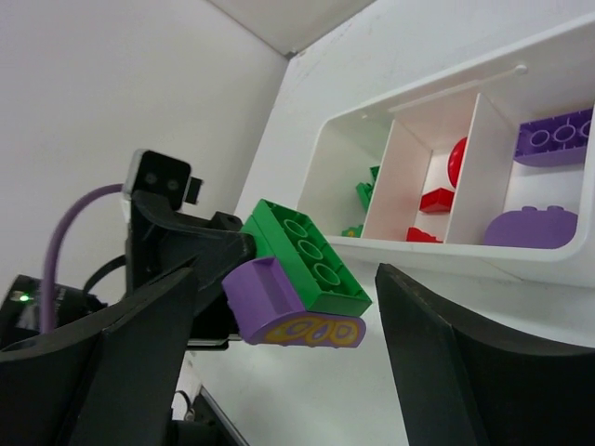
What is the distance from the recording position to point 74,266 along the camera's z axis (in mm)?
690

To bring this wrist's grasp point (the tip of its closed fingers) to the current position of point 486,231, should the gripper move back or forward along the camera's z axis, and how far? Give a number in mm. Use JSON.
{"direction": "forward", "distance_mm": 108}

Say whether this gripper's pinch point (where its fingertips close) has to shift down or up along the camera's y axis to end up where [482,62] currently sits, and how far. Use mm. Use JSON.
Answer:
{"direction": "up", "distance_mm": 130}

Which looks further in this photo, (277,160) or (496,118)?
(277,160)

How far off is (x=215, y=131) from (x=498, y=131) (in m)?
0.657

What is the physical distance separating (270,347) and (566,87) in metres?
0.423

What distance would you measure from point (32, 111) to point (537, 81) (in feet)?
2.490

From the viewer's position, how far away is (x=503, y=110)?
0.920 feet

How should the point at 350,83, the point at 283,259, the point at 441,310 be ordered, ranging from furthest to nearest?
the point at 350,83 → the point at 283,259 → the point at 441,310

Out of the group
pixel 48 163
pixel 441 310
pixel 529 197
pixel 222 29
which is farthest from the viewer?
pixel 222 29

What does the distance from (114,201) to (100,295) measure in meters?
0.187

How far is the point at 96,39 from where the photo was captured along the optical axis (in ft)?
2.276

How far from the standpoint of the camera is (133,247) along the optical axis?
0.220 metres

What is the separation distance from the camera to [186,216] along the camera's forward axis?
273mm

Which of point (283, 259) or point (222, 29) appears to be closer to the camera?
point (283, 259)

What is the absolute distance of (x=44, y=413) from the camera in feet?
0.203

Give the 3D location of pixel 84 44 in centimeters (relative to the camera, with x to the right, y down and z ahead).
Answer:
(-40.5, -34.2, 68.4)

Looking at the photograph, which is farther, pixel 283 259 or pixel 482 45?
pixel 482 45

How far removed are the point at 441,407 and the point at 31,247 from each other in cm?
76.6

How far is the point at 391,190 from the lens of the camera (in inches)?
13.40

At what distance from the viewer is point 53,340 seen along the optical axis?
0.255 feet

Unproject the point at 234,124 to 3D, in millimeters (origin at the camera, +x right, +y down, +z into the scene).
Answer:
(-149, -233, 848)

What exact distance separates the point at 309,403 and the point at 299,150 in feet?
1.317

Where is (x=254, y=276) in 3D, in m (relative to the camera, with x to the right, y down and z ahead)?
(-0.018, 0.020, 0.144)

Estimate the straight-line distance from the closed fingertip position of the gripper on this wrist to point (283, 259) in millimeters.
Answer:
6

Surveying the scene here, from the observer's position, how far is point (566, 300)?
240 mm

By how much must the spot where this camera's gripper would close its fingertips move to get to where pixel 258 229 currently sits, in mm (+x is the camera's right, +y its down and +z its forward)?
(-14, -18, 22)
